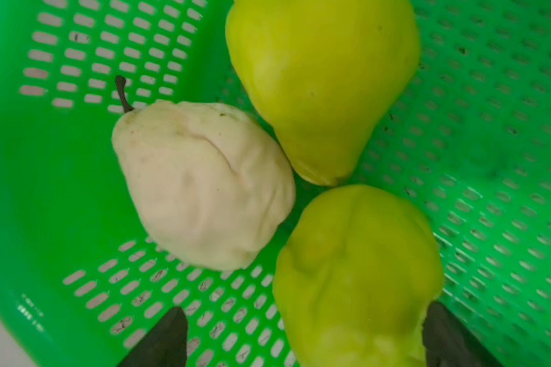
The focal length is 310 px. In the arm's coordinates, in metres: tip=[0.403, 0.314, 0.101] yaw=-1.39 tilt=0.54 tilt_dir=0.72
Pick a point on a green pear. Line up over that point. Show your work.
Green pear: pixel (356, 288)
Where the gripper would land: (316, 299)
Offset right in the image ~ 0.014 m
Offset up in the image ~ 0.006 m
Image right, in the arm's axes = (cos(yaw), sin(yaw)) = (cos(-1.39), sin(-1.39)) = (0.180, -0.984)
Image up, in the arm's axes = (-sin(yaw), cos(yaw)) = (0.984, 0.180)
Move = offset right * image right + offset up * image up = 0.014 * (0.180, -0.984) + 0.006 * (0.984, 0.180) = (0.008, -0.013) m
Goal = tip + move = (0.403, 0.314) + (0.008, -0.013) = (0.411, 0.301) m
Length of the move = sqrt(0.008**2 + (-0.013)**2) = 0.015 m
Lined up before the move (within 0.02 m)? 0.015 < 0.02, so yes
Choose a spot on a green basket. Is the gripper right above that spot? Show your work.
Green basket: pixel (3, 162)
Where the gripper would land: (316, 299)
Offset right in the image ~ -0.128 m
Offset up in the image ~ 0.043 m
Image right, in the arm's axes = (cos(yaw), sin(yaw)) = (cos(-1.39), sin(-1.39)) = (0.180, -0.984)
Image up, in the arm's axes = (-sin(yaw), cos(yaw)) = (0.984, 0.180)
Move = offset right * image right + offset up * image up = -0.128 * (0.180, -0.984) + 0.043 * (0.984, 0.180) = (0.019, 0.134) m
Goal = tip + move = (0.403, 0.314) + (0.019, 0.134) = (0.422, 0.448) m
Length of the move = sqrt(0.019**2 + 0.134**2) = 0.135 m
Lined up (within 0.02 m)? 0.135 >= 0.02, so no
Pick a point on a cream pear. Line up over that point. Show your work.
Cream pear: pixel (203, 186)
Where the gripper would land: (316, 299)
Offset right in the image ~ -0.045 m
Offset up in the image ~ 0.035 m
Image right, in the arm's axes = (cos(yaw), sin(yaw)) = (cos(-1.39), sin(-1.39)) = (0.180, -0.984)
Image up, in the arm's axes = (-sin(yaw), cos(yaw)) = (0.984, 0.180)
Move = offset right * image right + offset up * image up = -0.045 * (0.180, -0.984) + 0.035 * (0.984, 0.180) = (0.026, 0.051) m
Goal = tip + move = (0.403, 0.314) + (0.026, 0.051) = (0.429, 0.365) m
Length of the move = sqrt(0.026**2 + 0.051**2) = 0.057 m
Lined up before the move (within 0.02 m)? 0.057 >= 0.02, so no
